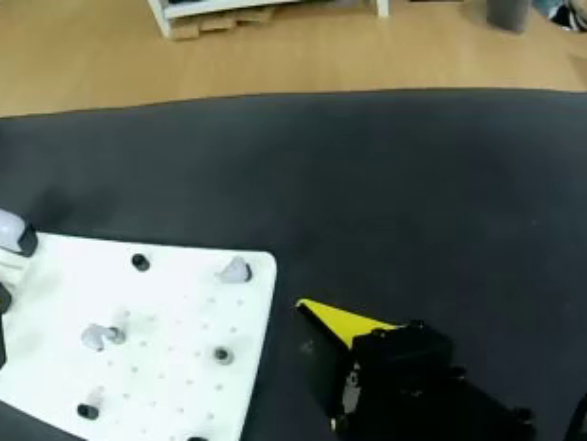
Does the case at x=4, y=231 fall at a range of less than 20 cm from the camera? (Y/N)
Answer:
N
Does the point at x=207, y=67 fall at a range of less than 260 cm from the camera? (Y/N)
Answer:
Y
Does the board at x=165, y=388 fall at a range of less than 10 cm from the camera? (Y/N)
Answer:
N
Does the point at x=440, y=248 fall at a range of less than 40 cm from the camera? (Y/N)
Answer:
Y
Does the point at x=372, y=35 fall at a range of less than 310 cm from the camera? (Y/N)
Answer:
Y
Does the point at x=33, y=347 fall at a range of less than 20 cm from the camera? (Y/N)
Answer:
N
